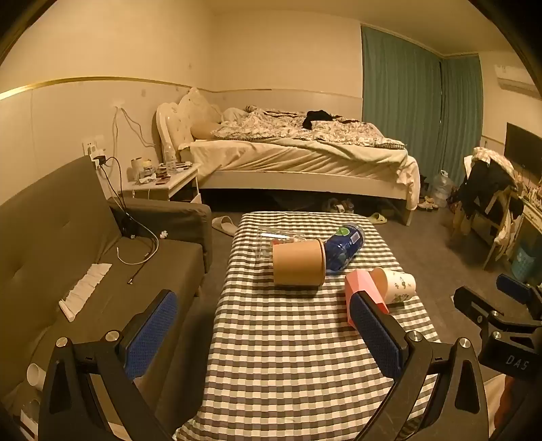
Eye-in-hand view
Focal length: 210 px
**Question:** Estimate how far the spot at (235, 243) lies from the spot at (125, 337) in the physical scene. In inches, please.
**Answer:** 17

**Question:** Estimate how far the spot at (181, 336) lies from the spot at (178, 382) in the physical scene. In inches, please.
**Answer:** 9

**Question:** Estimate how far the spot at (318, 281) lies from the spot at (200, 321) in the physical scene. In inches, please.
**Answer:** 28

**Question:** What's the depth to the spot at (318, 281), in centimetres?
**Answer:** 34

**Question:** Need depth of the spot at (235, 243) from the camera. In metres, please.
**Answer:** 0.50

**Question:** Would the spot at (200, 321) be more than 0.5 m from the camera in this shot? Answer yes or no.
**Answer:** Yes

